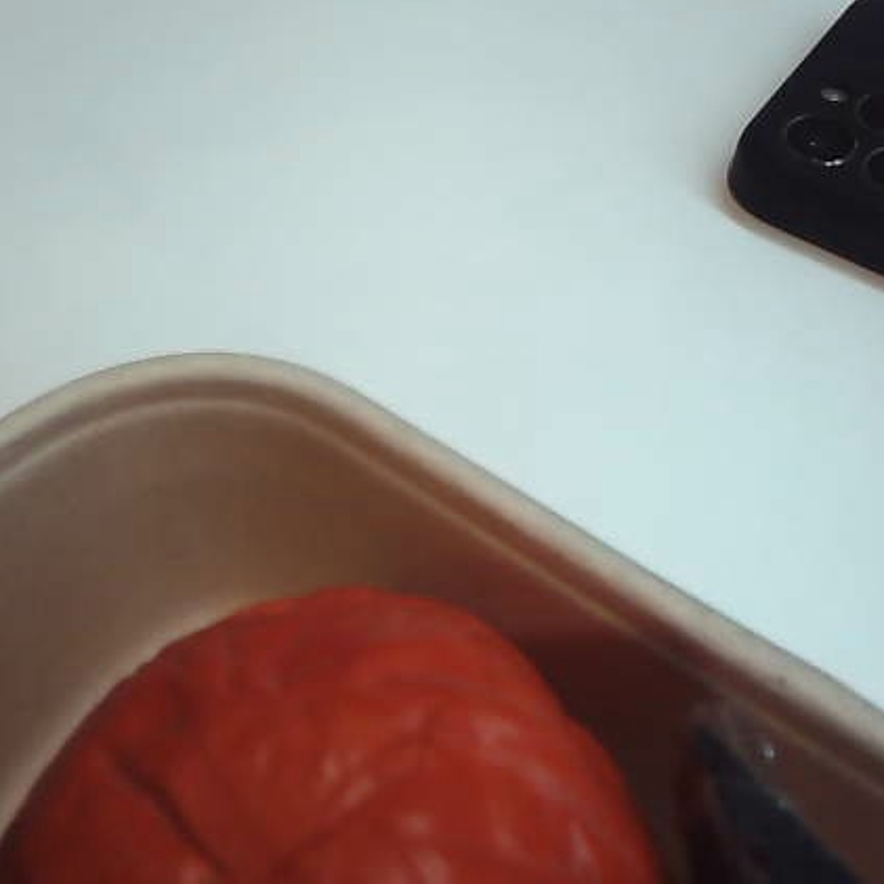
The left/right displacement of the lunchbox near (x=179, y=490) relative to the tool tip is 28 millimetres to the left.
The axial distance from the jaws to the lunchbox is 53 millimetres.
